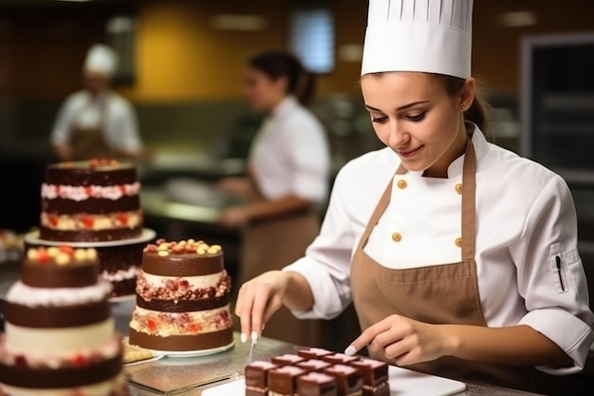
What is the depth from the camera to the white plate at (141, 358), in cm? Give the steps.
Opposite edges: (123, 363), (165, 355)
Physical size across the line of sight ~ 8.6 cm
Apparent size = sqrt((165 - 123)**2 + (363 - 355)**2) = 43 px
Focal length ~ 910 px
Distance from the camera = focal length * physical size / apparent size = 910 * 8.6 / 43 = 182.0 cm
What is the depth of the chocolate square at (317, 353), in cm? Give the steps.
Opposite edges: (297, 353), (334, 353)
Physical size across the line of sight ~ 6.4 cm
Apparent size = 334 - 297 = 37 px
Distance from the camera = focal length * physical size / apparent size = 910 * 6.4 / 37 = 157.4 cm
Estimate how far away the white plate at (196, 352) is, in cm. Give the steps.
Opposite edges: (152, 353), (234, 345)
Physical size across the line of sight ~ 17.0 cm
Apparent size = sqrt((234 - 152)**2 + (353 - 345)**2) = 82 px
Distance from the camera = focal length * physical size / apparent size = 910 * 17.0 / 82 = 188.7 cm
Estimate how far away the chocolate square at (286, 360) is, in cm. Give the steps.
Opposite edges: (270, 361), (304, 358)
Physical size across the line of sight ~ 5.7 cm
Apparent size = sqrt((304 - 270)**2 + (361 - 358)**2) = 34 px
Distance from the camera = focal length * physical size / apparent size = 910 * 5.7 / 34 = 152.6 cm
